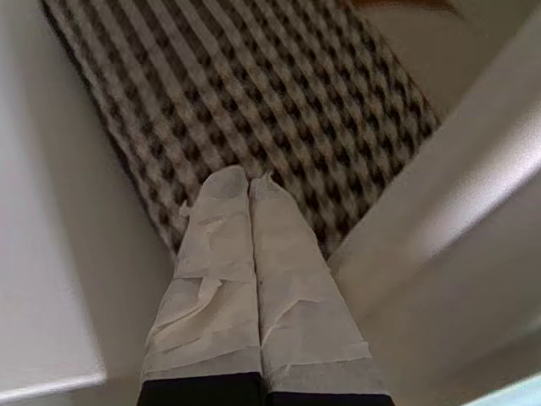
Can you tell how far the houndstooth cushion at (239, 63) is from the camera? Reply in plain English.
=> The depth is 0.471m.
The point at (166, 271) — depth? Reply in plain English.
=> Looks like 0.450m.
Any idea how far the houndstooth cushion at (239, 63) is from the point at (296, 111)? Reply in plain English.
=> 0.066m
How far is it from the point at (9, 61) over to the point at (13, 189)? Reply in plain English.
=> Roughly 0.164m in a straight line.
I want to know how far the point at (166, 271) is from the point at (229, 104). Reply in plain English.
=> About 0.146m.
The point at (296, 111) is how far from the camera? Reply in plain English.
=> Maybe 0.456m.
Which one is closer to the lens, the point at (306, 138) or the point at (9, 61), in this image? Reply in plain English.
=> The point at (306, 138) is nearer the lens.
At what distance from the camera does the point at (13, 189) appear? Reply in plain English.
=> The camera is 0.452m from the point at (13, 189).
